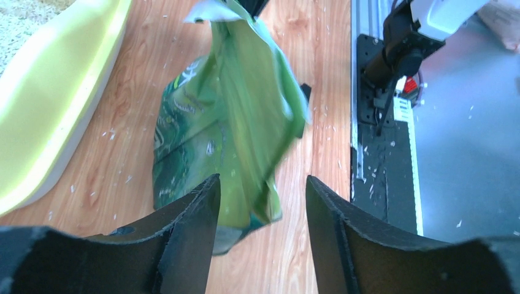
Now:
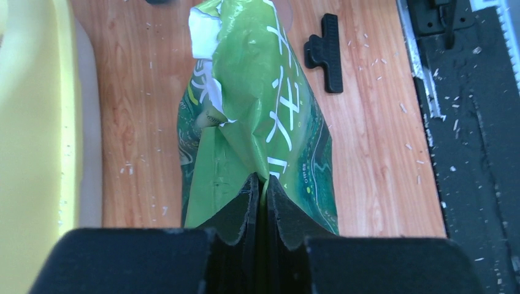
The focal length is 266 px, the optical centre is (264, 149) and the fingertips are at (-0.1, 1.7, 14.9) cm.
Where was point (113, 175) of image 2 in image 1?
[93, 135]
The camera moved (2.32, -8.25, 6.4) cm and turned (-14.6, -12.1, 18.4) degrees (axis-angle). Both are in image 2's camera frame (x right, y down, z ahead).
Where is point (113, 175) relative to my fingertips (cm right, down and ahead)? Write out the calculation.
Match in image 1: (93, 135)
Lens distortion: small
Corrected for the turn = (93, 135) rotated by (14.6, 12.1, -18.4) degrees = (154, 114)
Parallax in y = 114 - 175 = -61 px
Pixels from centre = 114 - 149 = -35 px
Depth = (focal length × move down - pixels from centre × move ahead) / parallax = (266 × (-8.25) - (-35) × 6.4) / (-61) = (-2194.5 - (-224)) / (-61) = -1970.5 / (-61) = 32.3 cm
Right of the camera ≈ -18.6 cm
Down from the camera ≈ 3.2 cm
Offset = (right, down, depth) - fingertips = (-18.6, 3.2, 32.3) - (-0.1, 1.7, 14.9) = (-18.5, 1.5, 17.4) cm
Would closing now pinch that exact spot? no
